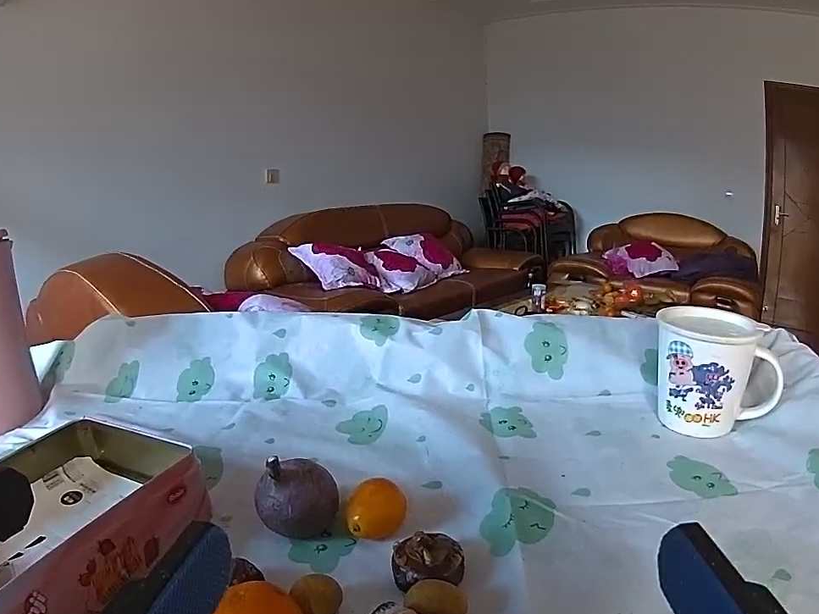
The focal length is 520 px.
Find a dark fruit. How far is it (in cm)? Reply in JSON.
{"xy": [297, 495], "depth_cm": 28.1}
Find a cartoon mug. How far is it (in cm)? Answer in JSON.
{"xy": [706, 349], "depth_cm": 38.3}
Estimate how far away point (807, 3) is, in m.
2.50
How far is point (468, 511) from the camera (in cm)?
32.2
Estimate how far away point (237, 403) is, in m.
0.49
